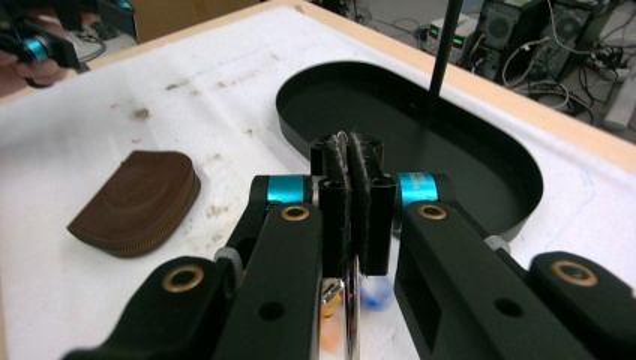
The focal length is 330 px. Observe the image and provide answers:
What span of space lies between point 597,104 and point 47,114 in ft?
5.957

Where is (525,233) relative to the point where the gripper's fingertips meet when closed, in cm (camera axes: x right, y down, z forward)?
(16.6, 3.6, 15.9)

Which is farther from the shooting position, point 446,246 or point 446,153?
point 446,153

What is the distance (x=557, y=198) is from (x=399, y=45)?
0.349 m

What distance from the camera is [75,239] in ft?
0.971

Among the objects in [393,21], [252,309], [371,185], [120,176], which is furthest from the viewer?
[393,21]

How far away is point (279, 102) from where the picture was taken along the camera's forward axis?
1.269 feet

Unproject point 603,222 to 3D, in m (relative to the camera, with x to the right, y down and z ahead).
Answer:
(0.243, 0.036, 0.274)

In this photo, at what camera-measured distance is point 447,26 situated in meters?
0.289

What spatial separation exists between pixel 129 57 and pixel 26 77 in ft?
0.924

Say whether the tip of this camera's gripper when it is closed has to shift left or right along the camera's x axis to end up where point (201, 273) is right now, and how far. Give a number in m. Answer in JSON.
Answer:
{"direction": "left", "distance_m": 0.030}

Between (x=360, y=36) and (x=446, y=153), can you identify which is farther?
(x=360, y=36)

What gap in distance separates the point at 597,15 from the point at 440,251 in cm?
174.0

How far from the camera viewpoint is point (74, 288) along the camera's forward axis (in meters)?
0.263

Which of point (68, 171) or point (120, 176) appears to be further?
point (68, 171)

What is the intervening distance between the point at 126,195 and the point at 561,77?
1.759 meters

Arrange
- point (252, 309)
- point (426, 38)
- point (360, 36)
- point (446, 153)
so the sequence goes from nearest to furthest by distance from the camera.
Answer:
1. point (252, 309)
2. point (446, 153)
3. point (360, 36)
4. point (426, 38)

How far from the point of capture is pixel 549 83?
142.3 cm

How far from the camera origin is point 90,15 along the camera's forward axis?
0.308 metres

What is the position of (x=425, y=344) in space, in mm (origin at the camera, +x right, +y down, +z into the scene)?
(23, 35, 69)

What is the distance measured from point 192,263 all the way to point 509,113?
0.432 metres

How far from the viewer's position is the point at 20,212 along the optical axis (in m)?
0.321

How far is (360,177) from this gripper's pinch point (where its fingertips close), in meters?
0.023

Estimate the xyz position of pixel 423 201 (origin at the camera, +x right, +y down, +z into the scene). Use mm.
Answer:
(26, 5, 79)

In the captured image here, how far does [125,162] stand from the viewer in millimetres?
322

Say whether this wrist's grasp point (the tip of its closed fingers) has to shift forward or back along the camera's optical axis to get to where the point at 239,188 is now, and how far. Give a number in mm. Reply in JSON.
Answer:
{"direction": "forward", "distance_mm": 213}

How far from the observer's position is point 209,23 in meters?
0.652
